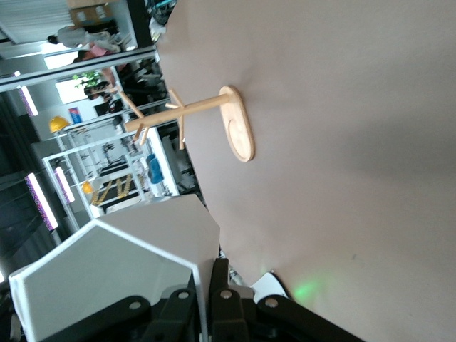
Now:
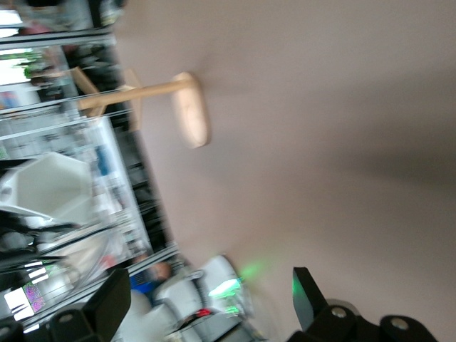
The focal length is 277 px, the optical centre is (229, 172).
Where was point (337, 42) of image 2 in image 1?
[406, 48]
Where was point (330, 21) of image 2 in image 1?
[396, 23]
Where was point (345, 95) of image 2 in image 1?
[417, 111]
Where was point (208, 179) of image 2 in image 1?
[254, 195]
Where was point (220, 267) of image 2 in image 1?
[269, 286]
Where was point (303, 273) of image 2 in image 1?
on the gripper
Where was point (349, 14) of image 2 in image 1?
[423, 12]
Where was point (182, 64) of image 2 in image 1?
[224, 77]
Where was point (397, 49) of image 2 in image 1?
out of view
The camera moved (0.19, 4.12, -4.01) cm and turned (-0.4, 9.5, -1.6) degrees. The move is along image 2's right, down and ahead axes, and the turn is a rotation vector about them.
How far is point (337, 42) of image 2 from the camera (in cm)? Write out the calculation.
In image 1: (406, 48)
Lens distortion: small
With the camera's turn undone = (406, 48) rotated by (0.4, -9.5, 1.6) degrees = (350, 60)
Parallax in y = 60 − 42 = 18 px
Pixels from centre = 60 − 172 = -112 px
Depth = (focal length × move down − pixels from centre × move ahead) / parallax = (277 × 4.12 − (-112) × (-4.01)) / 18 = (1141.24 − 449.12) / 18 = 692.12 / 18 = 38.5 cm
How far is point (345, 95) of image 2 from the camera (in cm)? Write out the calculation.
In image 1: (417, 111)
Lens distortion: small
With the camera's turn undone = (417, 111) rotated by (0.4, -9.5, 1.6) degrees = (358, 119)
Parallax in y = 119 − 95 = 24 px
Pixels from centre = 119 − 172 = -53 px
Depth = (focal length × move down − pixels from centre × move ahead) / parallax = (277 × 4.12 − (-53) × (-4.01)) / 24 = (1141.24 − 212.53) / 24 = 928.71 / 24 = 38.7 cm
